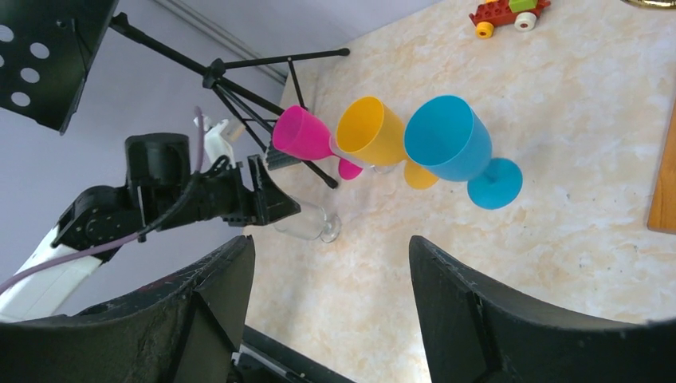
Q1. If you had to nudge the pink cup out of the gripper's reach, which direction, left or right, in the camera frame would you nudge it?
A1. left

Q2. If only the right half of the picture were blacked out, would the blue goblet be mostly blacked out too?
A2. yes

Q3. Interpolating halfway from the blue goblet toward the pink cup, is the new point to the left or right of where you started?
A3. left

